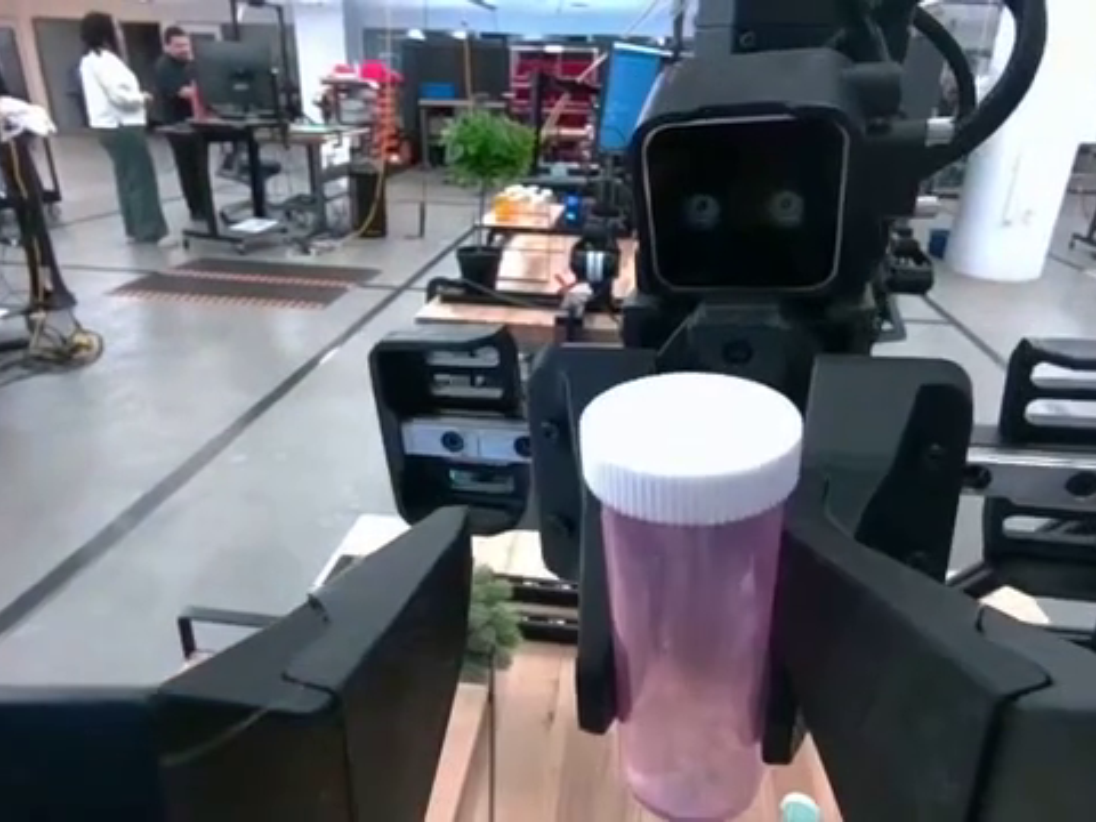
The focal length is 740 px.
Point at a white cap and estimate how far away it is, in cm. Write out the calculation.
Location: (683, 478)
Edges: (581, 448), (800, 448)
Span in the image = 800 − 581 = 219 px
Physical span ≈ 2.9 cm
Distance = focal length × physical span ÷ span in the image = 740 × 2.9 ÷ 219 = 9.8 cm
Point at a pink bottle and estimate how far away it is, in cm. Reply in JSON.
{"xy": [679, 567], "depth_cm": 9.6}
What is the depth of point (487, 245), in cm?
187.5
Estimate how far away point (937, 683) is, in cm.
6.8
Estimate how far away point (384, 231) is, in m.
5.843
